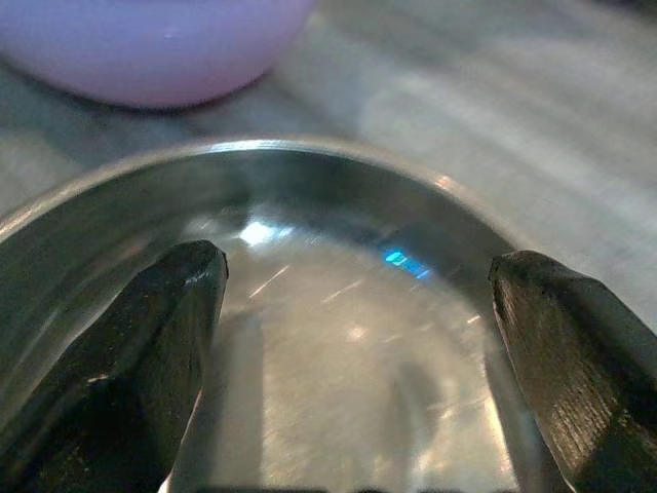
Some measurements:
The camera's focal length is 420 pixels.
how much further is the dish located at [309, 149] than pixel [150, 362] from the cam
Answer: 6.3 cm.
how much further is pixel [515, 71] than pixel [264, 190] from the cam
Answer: 10.6 cm.
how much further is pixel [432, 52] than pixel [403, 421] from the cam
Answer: 12.4 cm.
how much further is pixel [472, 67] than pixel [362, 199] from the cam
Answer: 9.8 cm.
